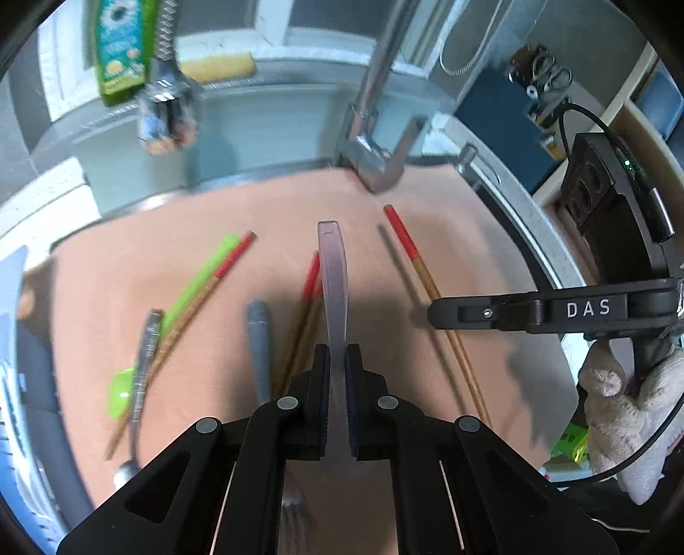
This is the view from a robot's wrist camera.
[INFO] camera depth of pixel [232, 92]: 0.195m
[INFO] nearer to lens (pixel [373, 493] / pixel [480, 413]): pixel [373, 493]
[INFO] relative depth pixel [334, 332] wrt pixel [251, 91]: -0.075m
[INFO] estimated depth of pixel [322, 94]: 0.242m
